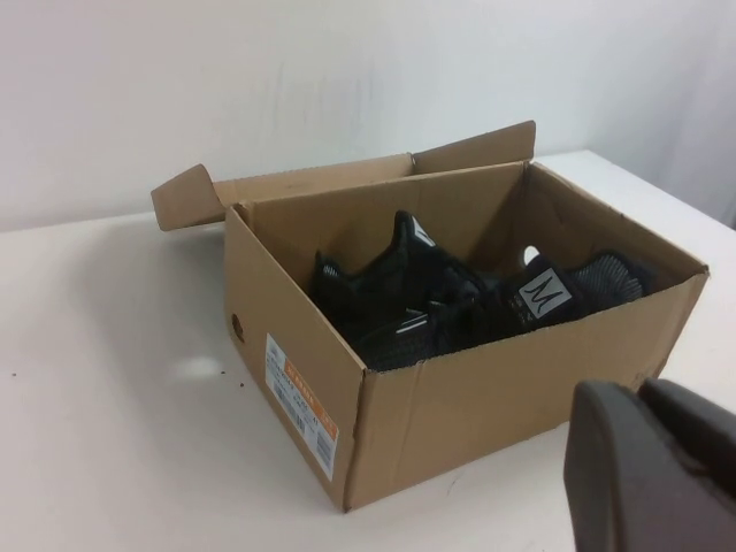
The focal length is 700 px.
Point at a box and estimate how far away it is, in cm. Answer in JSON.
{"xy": [374, 434], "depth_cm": 43.0}
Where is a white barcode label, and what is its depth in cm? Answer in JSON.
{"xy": [317, 430], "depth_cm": 46.7}
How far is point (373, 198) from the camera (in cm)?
60.5
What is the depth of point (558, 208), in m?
0.658
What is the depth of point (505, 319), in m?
0.493
